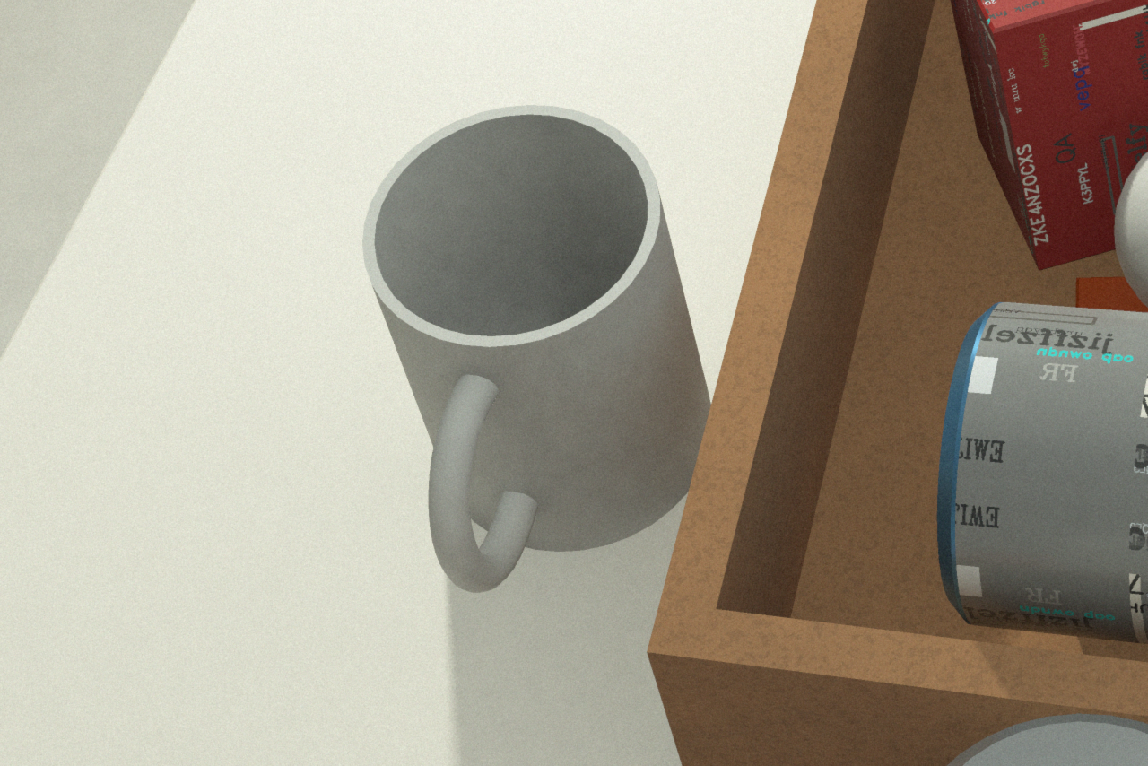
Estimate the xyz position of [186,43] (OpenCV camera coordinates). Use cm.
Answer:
(-11.4, -10.0, 93.7)

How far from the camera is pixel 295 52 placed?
3.041ft

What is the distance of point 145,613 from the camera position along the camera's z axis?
824 mm

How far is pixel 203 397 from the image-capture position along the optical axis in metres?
0.861

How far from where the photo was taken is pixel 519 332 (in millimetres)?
847

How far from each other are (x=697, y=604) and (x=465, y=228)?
0.143 m

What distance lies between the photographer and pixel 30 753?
2.642ft

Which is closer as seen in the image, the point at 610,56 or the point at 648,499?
the point at 648,499

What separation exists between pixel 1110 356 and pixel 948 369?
0.428 feet

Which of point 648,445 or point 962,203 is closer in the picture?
point 648,445

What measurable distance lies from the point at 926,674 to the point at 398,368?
218 mm

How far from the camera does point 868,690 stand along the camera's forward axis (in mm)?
693

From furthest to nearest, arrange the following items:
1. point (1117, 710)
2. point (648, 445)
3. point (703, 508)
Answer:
point (648, 445), point (703, 508), point (1117, 710)

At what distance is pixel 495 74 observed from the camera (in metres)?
0.909

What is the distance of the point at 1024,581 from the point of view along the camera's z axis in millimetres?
694

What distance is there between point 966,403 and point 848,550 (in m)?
0.109

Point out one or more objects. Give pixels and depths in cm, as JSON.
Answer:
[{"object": "mug", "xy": [560, 393], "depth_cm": 75.6}]

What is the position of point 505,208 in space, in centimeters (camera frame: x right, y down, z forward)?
(-1.7, -4.4, 80.6)
